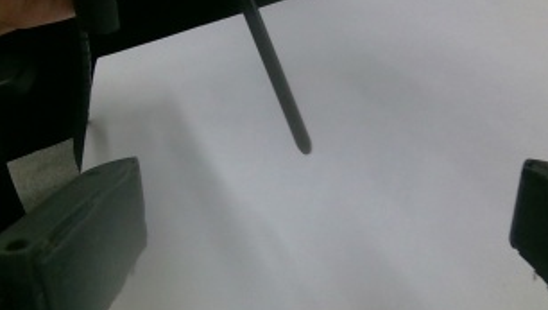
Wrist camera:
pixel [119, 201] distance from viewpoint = 0.080 m
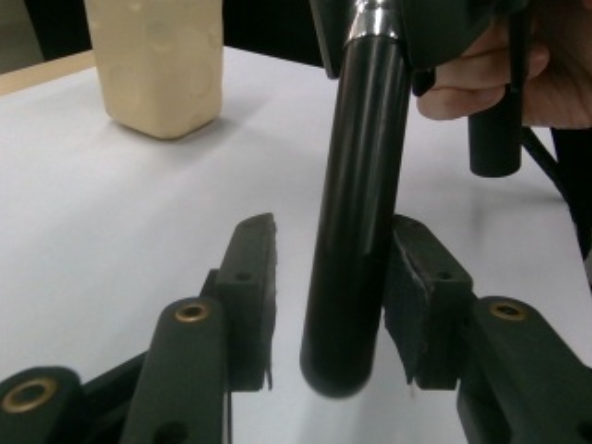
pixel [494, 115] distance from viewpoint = 0.194 m
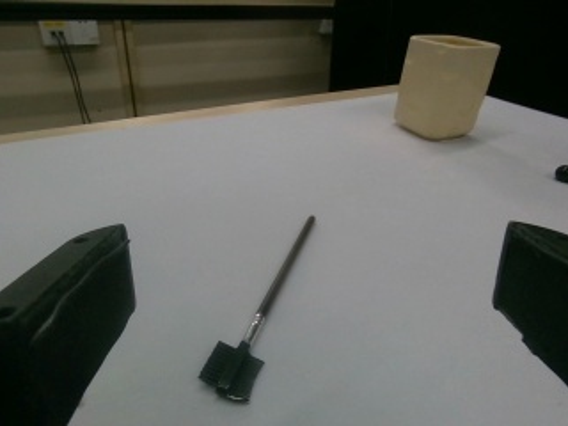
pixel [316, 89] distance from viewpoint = 1.912 m
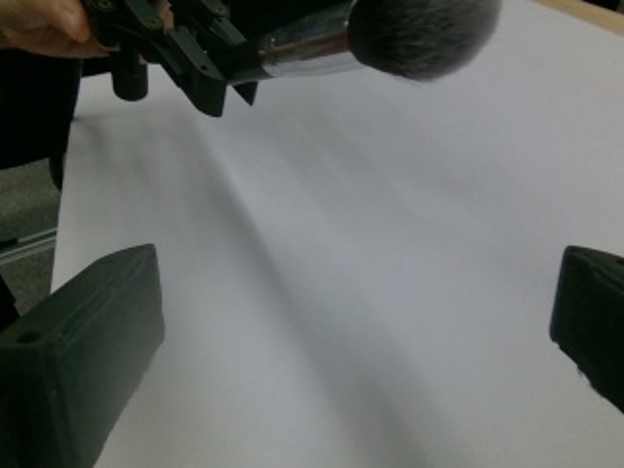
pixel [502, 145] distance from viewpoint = 0.291 m
